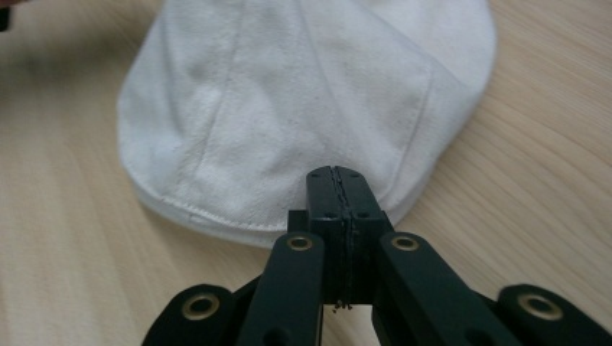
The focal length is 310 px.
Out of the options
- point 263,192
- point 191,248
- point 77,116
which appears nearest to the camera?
point 263,192

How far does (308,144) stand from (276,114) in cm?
2.6

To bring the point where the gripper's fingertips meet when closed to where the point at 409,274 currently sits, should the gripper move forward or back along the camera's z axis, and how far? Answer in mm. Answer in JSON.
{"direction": "back", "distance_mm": 52}

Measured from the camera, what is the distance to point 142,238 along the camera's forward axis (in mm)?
141

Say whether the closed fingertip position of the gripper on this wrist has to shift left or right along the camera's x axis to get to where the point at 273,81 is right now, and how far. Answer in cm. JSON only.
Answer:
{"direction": "left", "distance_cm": 2.3}

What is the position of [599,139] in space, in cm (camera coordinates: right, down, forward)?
(14.6, -1.7, 15.5)

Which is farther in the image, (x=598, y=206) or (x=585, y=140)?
(x=585, y=140)

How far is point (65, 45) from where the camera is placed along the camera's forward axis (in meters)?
0.235

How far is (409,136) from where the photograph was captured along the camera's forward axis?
138 mm

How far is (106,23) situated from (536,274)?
12.68 inches

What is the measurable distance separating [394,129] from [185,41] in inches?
4.03

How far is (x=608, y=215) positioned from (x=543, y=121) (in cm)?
5.5

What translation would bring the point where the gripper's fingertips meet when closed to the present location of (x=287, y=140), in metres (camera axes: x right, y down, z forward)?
(-0.016, -0.019, 0.009)

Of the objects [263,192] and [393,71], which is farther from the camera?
[393,71]

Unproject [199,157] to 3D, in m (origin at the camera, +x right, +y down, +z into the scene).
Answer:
(-0.040, -0.006, 0.120)

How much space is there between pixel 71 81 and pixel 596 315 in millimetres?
301

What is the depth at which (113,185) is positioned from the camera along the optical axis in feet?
0.522

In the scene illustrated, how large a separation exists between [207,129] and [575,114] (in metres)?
0.188

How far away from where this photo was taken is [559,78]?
0.593ft

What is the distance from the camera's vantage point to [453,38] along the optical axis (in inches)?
7.68

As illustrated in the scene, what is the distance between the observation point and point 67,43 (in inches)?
9.30

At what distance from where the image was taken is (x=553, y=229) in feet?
0.430

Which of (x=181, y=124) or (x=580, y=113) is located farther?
(x=580, y=113)

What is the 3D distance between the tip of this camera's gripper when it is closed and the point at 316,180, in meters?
0.012

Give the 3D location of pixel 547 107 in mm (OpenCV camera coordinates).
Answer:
(132, -36, 169)

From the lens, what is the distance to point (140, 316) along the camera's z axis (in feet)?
0.403

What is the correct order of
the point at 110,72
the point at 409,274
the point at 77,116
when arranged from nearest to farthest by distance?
the point at 409,274, the point at 77,116, the point at 110,72
